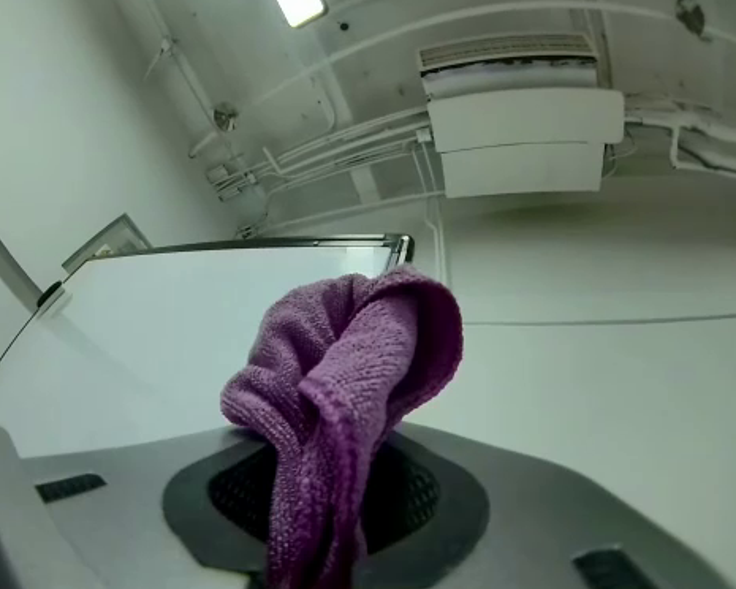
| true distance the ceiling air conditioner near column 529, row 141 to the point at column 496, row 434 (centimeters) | 124.1 |
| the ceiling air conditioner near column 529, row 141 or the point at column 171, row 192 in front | ceiling air conditioner near column 529, row 141 |
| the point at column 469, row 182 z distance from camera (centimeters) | 119.3 |
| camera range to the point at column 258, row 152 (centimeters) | 163.0 |
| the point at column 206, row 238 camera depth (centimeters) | 173.6 |
